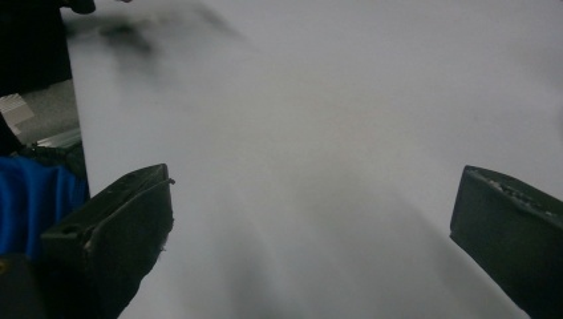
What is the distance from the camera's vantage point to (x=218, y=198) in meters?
0.179

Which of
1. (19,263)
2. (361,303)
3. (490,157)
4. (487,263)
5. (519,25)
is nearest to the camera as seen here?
(19,263)

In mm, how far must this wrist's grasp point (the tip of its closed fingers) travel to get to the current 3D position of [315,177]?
74

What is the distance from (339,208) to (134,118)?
0.589 feet

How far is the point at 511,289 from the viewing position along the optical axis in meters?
0.069

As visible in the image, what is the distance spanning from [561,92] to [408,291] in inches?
8.39

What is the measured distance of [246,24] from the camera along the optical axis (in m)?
0.340

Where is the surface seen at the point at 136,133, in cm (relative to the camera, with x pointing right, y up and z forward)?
(-11.3, 2.0, 22.5)

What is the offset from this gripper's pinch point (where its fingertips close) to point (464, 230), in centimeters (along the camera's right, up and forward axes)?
(4.4, -1.4, -3.0)

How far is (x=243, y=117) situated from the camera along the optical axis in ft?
0.752

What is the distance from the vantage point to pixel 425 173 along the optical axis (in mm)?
181

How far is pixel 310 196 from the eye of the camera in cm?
17.6

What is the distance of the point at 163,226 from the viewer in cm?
8.3

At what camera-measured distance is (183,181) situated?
0.190m

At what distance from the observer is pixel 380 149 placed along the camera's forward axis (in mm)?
197

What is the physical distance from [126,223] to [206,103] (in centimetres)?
19.1

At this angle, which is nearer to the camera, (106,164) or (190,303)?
(190,303)

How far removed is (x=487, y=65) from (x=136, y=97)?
1.032ft

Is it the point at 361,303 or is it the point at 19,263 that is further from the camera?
the point at 361,303

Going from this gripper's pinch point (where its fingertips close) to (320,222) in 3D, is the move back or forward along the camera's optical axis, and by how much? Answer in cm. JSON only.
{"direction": "forward", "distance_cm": 5.2}

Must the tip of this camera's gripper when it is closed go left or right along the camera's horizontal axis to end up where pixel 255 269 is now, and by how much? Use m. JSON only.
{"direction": "left", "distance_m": 0.022}

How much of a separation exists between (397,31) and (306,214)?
0.245 m

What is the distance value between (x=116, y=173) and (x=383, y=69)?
0.233 metres

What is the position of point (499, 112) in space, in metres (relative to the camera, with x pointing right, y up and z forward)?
(0.163, 0.035, 0.213)

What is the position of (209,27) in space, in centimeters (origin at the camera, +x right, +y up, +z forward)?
(-8.6, 15.7, 34.3)

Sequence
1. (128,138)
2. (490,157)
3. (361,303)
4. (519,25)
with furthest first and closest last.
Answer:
(519,25), (128,138), (490,157), (361,303)

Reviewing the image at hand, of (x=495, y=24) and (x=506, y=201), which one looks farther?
(x=495, y=24)
